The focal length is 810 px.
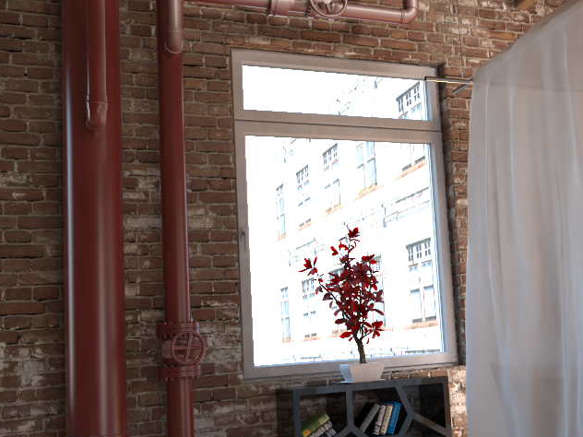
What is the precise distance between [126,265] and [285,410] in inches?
41.4

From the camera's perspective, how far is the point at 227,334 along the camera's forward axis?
419cm

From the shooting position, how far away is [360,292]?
417cm

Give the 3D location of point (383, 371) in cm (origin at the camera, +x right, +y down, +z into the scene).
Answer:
(51, 85, 449)

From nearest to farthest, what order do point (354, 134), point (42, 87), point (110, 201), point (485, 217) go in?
point (485, 217) → point (110, 201) → point (42, 87) → point (354, 134)

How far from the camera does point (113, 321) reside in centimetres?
375

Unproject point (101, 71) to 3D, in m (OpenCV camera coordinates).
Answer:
(-0.83, -0.65, 3.75)

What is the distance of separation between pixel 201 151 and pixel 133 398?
1277mm

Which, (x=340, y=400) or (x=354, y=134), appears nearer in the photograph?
(x=340, y=400)

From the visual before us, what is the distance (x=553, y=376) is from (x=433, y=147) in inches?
88.4

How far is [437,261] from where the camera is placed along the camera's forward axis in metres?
4.70

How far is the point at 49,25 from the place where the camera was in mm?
4205

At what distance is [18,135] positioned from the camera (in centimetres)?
407

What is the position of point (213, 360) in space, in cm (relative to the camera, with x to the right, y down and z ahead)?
(-38, 71, 414)

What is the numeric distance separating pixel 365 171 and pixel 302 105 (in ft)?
1.69

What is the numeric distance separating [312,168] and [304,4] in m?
0.90

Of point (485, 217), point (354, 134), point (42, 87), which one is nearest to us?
point (485, 217)

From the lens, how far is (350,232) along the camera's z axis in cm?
431

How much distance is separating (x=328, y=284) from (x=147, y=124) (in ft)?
4.01

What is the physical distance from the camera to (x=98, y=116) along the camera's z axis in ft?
12.2

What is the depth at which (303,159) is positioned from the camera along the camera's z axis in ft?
15.0

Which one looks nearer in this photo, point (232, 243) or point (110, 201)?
point (110, 201)
